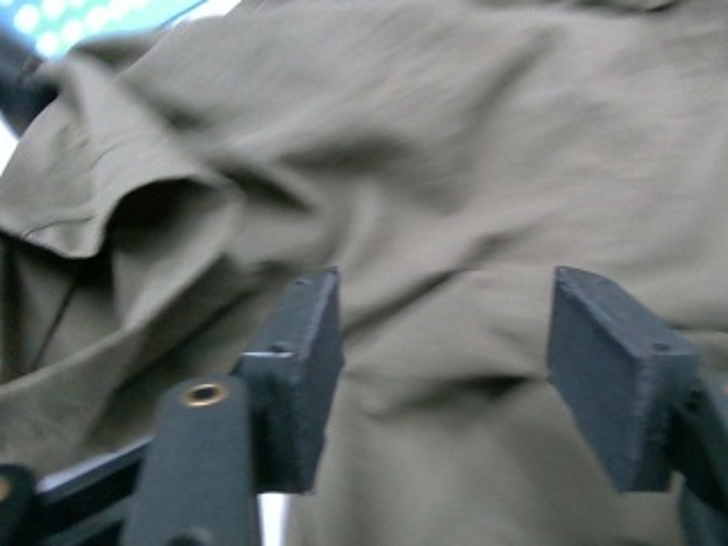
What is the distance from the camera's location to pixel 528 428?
15.3cm

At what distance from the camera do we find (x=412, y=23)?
0.269m

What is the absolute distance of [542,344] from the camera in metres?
0.167

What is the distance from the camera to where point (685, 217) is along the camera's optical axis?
182 mm

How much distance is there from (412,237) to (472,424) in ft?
0.258

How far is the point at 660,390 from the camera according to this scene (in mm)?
65

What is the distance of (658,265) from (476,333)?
73mm

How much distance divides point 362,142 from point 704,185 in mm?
145

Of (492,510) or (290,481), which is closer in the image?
(290,481)

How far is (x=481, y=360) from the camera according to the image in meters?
0.168

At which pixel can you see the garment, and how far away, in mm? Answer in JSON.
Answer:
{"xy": [515, 160], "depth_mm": 214}

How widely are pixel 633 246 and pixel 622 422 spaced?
0.131 meters

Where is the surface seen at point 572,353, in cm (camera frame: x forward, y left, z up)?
(8.7, -3.8, -1.5)

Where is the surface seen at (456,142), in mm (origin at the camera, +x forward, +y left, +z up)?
(227, -43, 61)

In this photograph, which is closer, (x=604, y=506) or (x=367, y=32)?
(x=604, y=506)

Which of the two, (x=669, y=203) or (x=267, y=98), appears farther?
(x=267, y=98)

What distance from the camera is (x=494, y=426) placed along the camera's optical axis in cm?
15.6

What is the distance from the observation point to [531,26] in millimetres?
264
